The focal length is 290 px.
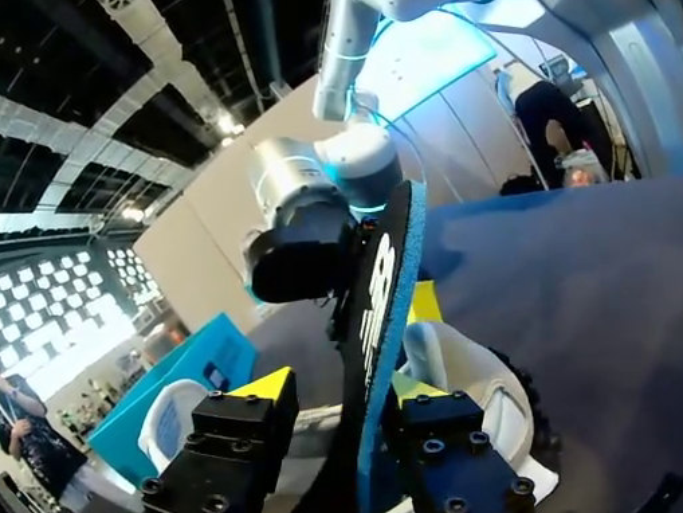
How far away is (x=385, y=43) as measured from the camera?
1511 mm

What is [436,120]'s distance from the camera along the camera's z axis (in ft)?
7.00

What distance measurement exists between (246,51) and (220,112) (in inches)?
65.35

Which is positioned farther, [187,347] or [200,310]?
[200,310]

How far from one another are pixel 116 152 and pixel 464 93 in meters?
6.24

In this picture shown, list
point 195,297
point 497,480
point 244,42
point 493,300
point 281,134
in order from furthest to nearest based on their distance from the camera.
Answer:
point 244,42, point 195,297, point 281,134, point 493,300, point 497,480

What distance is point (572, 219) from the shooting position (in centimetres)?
27.6

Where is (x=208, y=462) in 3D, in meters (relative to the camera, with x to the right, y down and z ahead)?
(-0.036, 0.056, 0.056)

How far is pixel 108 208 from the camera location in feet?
17.90

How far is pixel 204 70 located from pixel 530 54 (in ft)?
17.23

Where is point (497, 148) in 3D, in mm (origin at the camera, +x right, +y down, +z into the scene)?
(1435, -1001, 2203)

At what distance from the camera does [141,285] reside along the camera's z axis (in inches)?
231.34

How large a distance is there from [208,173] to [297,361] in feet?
7.26

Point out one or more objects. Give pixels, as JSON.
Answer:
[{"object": "insole", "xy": [384, 297]}]

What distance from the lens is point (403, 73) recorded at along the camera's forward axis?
5.130 feet

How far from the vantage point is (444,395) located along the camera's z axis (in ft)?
0.27

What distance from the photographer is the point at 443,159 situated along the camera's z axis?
7.220ft

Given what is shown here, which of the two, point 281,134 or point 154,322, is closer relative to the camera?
point 281,134
